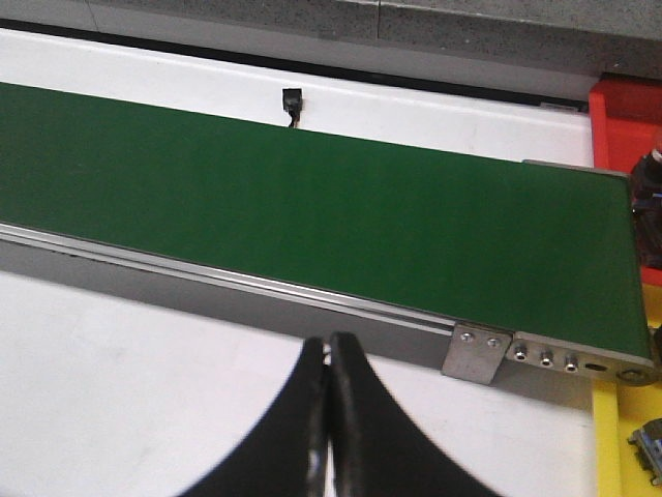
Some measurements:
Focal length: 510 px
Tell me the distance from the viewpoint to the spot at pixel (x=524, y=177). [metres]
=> Somewhere near 0.38 metres.
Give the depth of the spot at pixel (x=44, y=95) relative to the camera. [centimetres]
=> Roughly 46 centimetres from the viewpoint.
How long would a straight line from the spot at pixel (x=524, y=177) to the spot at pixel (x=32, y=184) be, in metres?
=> 0.37 metres
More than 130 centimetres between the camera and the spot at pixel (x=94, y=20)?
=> no
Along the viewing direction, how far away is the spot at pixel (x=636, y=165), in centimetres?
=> 43 centimetres.
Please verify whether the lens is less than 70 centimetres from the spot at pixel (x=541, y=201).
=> yes
